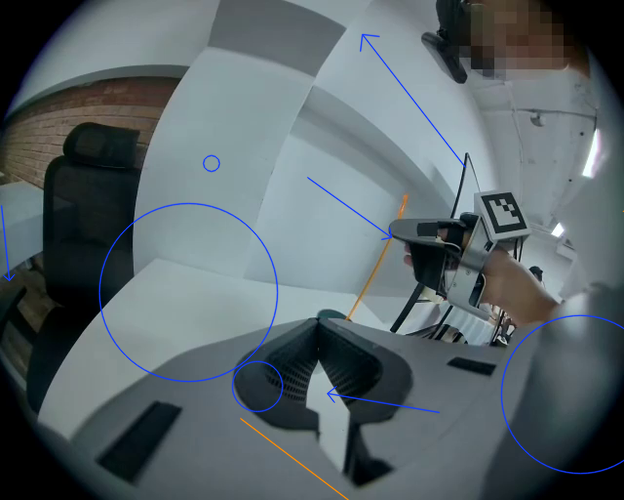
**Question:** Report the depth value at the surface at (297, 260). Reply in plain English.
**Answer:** I'd estimate 0.715 m.

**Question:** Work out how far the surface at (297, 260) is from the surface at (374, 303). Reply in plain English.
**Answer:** Somewhere around 0.752 m.

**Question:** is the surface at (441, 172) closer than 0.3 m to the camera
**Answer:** Nope.

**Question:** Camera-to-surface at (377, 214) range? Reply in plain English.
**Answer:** It's roughly 0.788 m from the lens.

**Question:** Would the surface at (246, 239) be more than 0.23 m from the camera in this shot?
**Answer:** Yep.

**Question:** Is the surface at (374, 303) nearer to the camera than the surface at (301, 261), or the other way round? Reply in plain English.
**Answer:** Going with the surface at (301, 261).

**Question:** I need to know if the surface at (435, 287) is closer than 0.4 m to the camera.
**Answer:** Yep.

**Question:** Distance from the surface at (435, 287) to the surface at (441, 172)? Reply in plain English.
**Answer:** My estimate is 0.934 m.

